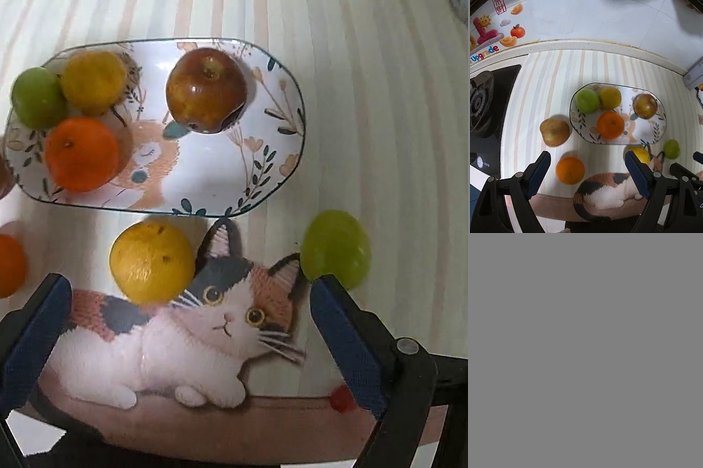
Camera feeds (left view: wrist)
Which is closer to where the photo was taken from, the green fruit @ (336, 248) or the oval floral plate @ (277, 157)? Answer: the green fruit
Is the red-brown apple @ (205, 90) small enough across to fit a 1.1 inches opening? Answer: nope
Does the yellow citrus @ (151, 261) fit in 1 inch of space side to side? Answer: nope
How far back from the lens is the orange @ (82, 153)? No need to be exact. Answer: 9 inches
